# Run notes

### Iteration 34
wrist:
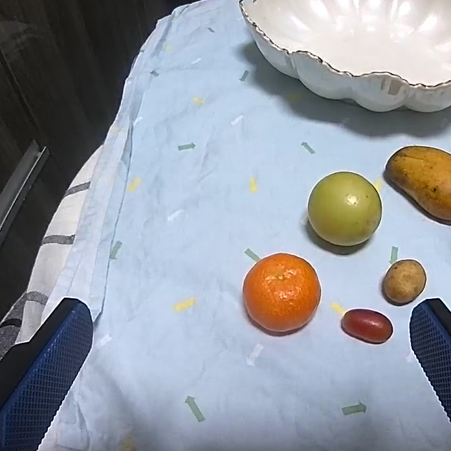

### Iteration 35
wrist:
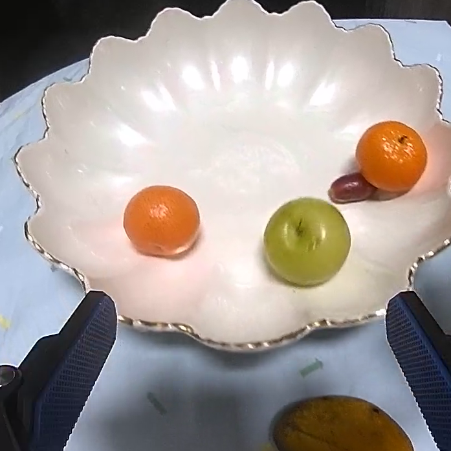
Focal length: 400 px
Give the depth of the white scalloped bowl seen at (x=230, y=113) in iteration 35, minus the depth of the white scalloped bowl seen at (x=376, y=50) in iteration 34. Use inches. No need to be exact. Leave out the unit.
-4
